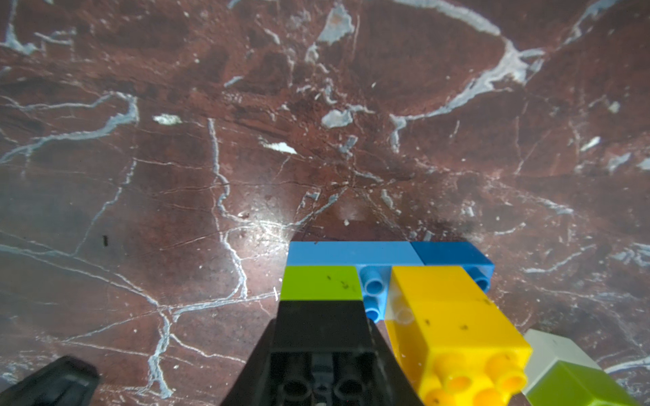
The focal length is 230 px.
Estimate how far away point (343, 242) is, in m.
0.120
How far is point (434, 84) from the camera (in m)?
0.095
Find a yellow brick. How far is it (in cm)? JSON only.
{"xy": [461, 351], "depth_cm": 6.9}
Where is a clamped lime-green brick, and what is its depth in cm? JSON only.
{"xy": [308, 282], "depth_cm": 9.4}
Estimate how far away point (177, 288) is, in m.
0.131
